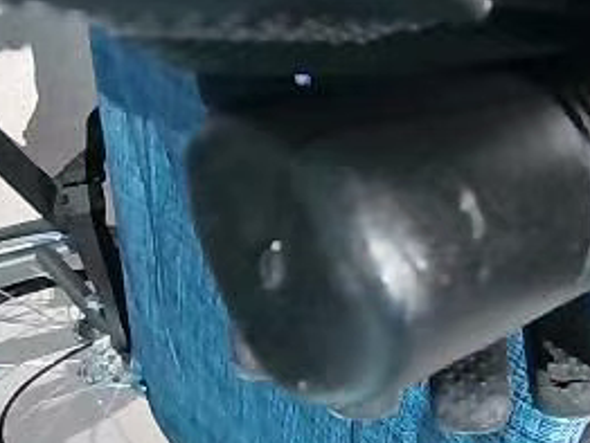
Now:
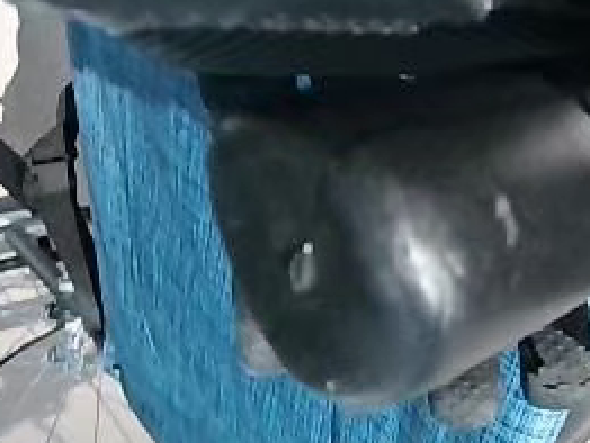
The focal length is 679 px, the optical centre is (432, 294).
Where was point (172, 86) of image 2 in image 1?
hidden
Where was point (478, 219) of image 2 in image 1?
moved
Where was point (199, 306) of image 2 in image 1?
hidden
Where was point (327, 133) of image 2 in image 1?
on the gripper
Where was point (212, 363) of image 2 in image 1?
hidden
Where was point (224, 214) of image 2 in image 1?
on the gripper
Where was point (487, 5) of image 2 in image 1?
on the gripper
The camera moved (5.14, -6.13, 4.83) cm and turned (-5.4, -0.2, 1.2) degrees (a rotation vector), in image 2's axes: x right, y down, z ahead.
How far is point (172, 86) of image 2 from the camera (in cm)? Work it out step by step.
Same point in image 1: hidden, so can't triangulate
Depth by eye ≈ 18.6 cm
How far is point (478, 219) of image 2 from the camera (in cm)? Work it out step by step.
Same point in image 1: it moved, so can't triangulate
Depth by eye ≈ 7.2 cm
